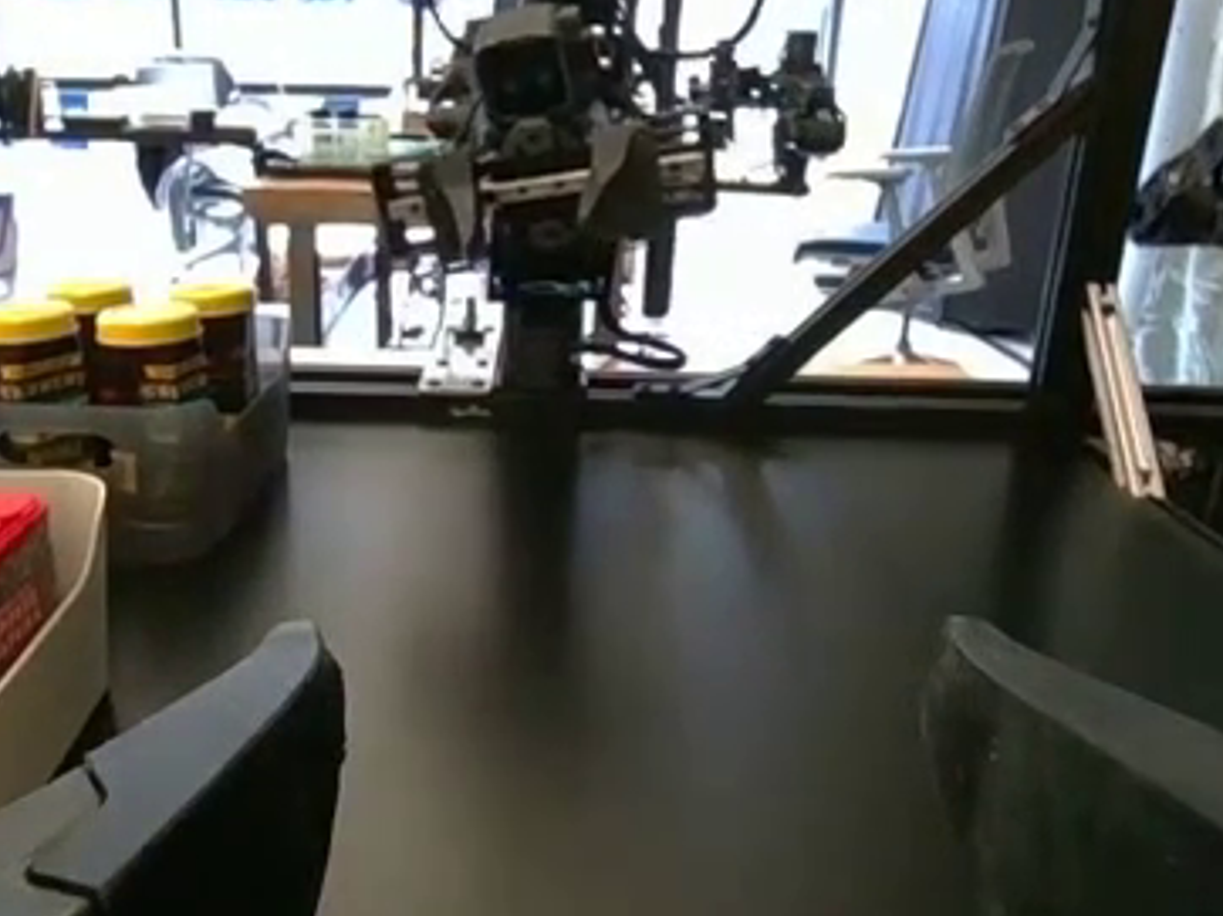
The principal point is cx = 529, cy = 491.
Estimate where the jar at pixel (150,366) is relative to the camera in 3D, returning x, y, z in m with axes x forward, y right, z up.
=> (0.523, -0.182, 0.062)
